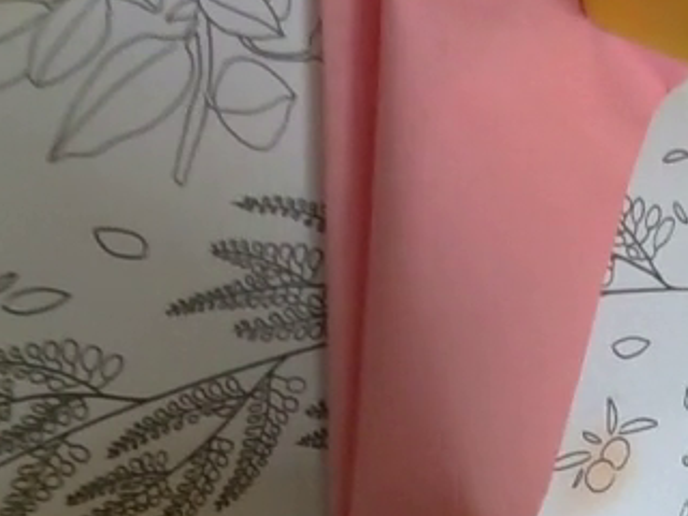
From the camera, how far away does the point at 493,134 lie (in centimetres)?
10.2

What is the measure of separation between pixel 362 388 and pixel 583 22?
53 mm

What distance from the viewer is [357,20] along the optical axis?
0.314ft

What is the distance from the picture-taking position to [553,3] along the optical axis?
0.103 meters

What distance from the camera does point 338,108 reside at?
0.095 meters

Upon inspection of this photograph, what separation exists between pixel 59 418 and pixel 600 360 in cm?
7.1

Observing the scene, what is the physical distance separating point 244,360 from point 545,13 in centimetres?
5.5

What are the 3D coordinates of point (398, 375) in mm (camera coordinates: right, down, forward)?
(7, 14, 101)

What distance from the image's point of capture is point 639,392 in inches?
4.63

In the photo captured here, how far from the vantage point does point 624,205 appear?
0.113m

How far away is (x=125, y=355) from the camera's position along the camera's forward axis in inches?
3.53

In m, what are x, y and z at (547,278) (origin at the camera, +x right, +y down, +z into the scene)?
(0.027, 0.003, 0.109)

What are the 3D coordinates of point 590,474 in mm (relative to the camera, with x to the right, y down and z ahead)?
(35, 31, 116)

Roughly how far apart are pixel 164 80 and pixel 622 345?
70mm

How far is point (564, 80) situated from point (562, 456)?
0.050 m

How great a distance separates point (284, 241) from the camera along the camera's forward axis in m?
0.095

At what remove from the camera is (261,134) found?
0.306 ft
